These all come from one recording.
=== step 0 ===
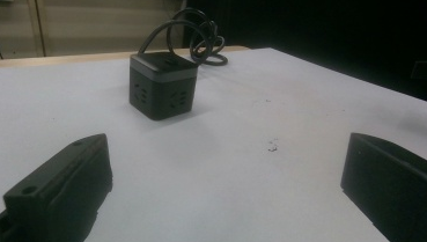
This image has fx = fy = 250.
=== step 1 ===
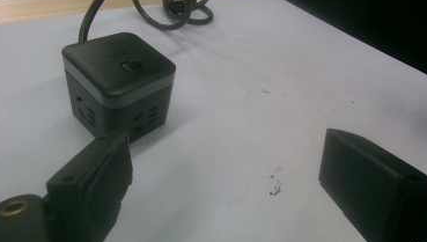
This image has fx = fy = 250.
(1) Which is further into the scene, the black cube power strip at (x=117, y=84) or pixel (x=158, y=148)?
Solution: Pixel (x=158, y=148), by depth.
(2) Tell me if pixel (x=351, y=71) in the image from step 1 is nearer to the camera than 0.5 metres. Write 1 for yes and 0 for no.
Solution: 1
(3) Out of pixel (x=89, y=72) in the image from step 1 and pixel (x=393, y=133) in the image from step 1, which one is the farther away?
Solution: Pixel (x=393, y=133) in the image from step 1, it's more distant.
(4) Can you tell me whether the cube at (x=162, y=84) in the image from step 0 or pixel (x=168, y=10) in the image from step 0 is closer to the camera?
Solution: The cube at (x=162, y=84) in the image from step 0, by the look of it.
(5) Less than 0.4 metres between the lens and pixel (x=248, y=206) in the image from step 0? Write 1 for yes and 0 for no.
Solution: 1
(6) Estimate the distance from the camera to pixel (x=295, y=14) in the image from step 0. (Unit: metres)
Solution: That's 0.893 metres.
